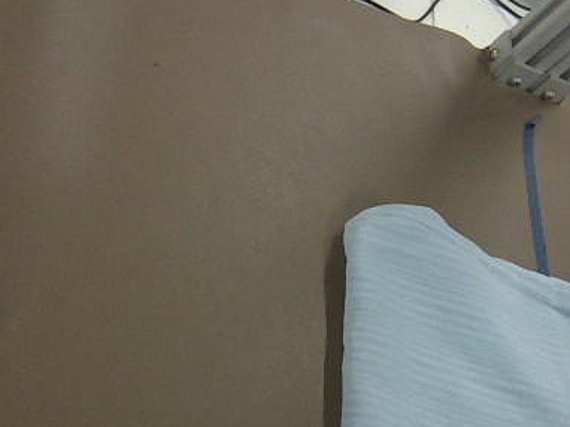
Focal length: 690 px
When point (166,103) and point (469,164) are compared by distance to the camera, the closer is point (166,103).
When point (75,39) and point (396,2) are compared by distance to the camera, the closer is point (75,39).
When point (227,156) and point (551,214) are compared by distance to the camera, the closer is point (227,156).
